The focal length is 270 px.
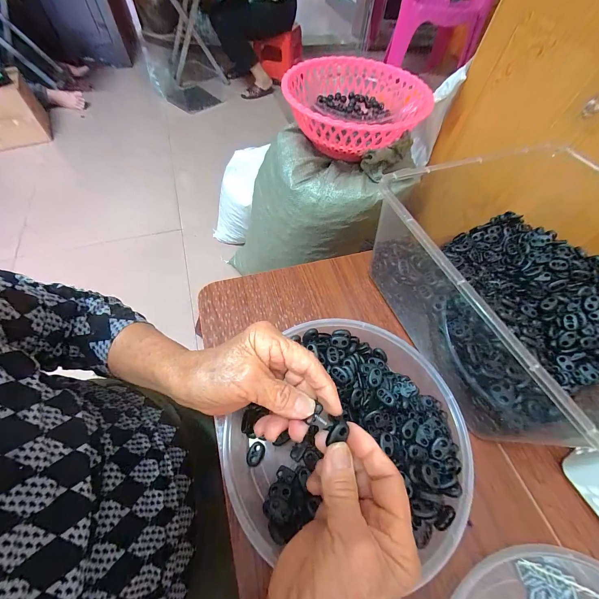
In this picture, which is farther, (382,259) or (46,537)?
(382,259)

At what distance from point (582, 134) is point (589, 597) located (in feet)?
1.78

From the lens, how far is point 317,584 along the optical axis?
0.464ft

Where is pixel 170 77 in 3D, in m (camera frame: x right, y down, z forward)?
(-0.800, -1.376, 1.680)

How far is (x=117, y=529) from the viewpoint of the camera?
8.71 inches

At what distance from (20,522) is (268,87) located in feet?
7.64

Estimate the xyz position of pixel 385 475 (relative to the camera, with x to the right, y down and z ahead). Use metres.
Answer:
(0.059, 0.120, 0.186)

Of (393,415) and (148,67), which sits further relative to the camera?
(148,67)

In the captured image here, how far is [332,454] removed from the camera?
18.9cm

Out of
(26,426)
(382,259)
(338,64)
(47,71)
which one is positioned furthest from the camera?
(47,71)

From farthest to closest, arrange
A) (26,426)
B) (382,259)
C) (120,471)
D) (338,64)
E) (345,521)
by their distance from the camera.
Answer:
(338,64)
(382,259)
(120,471)
(26,426)
(345,521)

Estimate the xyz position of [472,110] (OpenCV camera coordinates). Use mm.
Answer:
(347, -380, 544)

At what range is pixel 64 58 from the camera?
177.7 centimetres

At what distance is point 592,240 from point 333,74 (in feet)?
1.98

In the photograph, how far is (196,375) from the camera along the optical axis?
19.4 centimetres

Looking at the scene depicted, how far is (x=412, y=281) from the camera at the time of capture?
30.7 centimetres

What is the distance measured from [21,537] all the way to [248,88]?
7.195 feet

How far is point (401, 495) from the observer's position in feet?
0.58

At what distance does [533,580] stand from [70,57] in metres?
2.89

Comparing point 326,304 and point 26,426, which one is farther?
point 326,304

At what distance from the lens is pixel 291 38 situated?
1.79m

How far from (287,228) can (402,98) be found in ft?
1.39

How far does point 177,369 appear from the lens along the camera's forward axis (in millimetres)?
206
